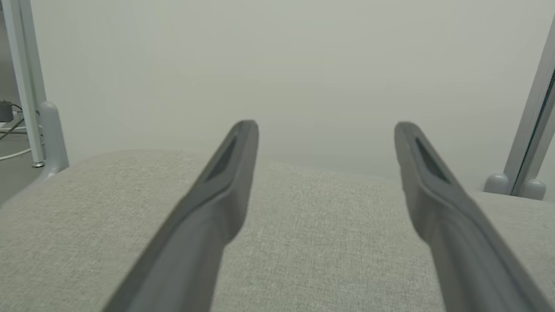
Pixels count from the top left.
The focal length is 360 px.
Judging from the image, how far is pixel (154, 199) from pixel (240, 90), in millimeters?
389 millimeters

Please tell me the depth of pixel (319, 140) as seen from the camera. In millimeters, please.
723 millimeters

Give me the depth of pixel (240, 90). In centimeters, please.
71.9 centimeters

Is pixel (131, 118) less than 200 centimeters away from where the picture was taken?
Yep

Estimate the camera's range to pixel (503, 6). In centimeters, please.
50.9 centimeters

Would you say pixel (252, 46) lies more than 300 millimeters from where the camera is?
Yep

